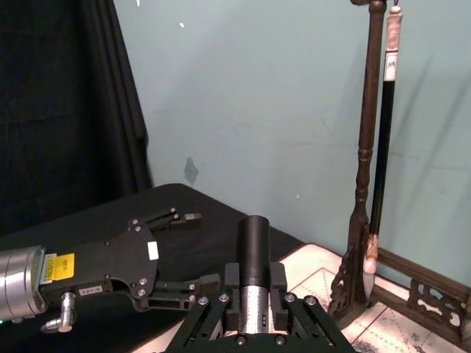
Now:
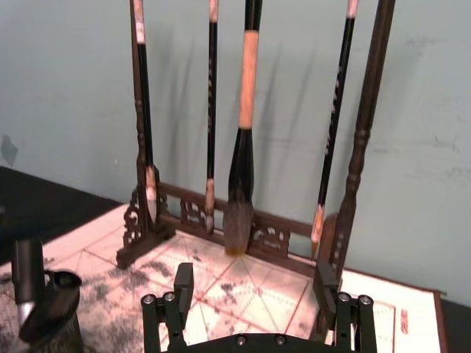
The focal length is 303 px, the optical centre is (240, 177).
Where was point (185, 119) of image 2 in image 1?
[400, 158]
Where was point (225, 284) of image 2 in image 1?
out of view
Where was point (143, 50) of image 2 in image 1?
[390, 89]
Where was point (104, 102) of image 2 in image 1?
[291, 133]
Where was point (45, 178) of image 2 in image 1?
[221, 201]
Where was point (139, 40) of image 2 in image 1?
[387, 77]
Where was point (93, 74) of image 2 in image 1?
[280, 103]
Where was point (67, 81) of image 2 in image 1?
[252, 110]
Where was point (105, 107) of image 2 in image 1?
[291, 138]
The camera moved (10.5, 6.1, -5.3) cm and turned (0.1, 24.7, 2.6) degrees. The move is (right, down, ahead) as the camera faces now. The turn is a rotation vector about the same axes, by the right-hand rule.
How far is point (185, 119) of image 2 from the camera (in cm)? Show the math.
Same point in image 1: (400, 158)
Lens distortion: small
With the camera's turn undone = (400, 158) rotated by (-0.1, -24.7, -2.6) degrees = (256, 157)
Disparity in x = 256 - 185 = 71 px
Pixels from centre = 256 - 240 = 16 px
Depth = (focal length * move right - pixels from centre * move ahead) / disparity = (303 * 10.5 - 16 * (-5.3)) / 71 = (3181.5 - (-84.8)) / 71 = 3266.3 / 71 = 46.0 cm
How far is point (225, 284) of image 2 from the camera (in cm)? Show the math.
Same point in image 1: out of view, so can't triangulate
Estimated depth ≈ 36.1 cm
